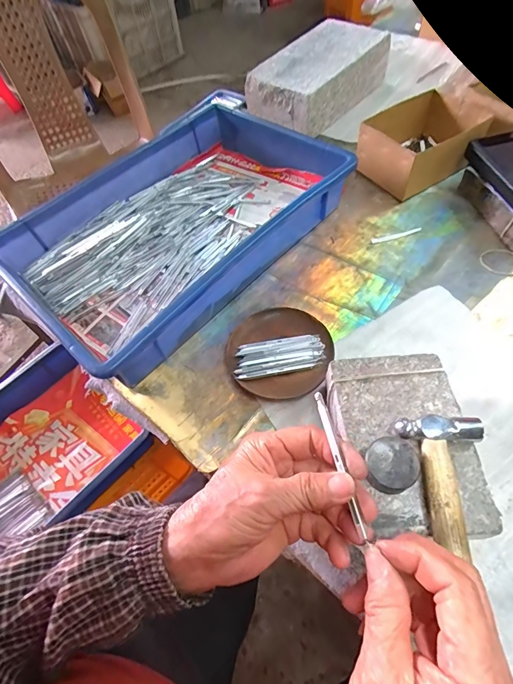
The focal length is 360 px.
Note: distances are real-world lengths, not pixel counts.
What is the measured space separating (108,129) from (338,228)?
151.1 centimetres

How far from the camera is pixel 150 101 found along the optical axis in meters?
1.698

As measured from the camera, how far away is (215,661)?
36.3 cm

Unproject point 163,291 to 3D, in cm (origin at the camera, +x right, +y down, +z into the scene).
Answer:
(-12.2, -6.6, 47.3)

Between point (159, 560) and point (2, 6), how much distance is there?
934 millimetres

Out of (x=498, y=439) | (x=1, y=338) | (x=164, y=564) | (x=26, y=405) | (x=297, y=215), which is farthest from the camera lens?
(x=1, y=338)

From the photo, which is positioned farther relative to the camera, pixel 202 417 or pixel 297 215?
pixel 297 215

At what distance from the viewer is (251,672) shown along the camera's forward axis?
27.12 inches

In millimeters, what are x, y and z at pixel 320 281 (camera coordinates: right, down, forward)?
(83, -79, 468)

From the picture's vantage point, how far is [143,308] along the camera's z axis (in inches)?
18.18

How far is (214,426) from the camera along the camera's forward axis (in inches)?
14.93

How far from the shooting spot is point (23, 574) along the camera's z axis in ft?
0.768

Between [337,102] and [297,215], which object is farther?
[337,102]

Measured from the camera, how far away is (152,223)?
0.515m

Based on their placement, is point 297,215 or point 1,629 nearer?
point 1,629

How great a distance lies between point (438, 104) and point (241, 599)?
2.427ft

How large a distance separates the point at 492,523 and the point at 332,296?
28.0 cm

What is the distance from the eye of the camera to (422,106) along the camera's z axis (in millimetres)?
555

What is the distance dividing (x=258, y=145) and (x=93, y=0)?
1.540 ft

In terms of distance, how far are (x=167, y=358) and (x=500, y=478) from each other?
0.356 m

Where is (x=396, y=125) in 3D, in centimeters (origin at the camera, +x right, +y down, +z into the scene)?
(21.8, -33.9, 56.2)

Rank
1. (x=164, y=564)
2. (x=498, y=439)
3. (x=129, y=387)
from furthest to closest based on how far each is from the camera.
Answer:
1. (x=129, y=387)
2. (x=498, y=439)
3. (x=164, y=564)

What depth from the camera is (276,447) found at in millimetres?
240
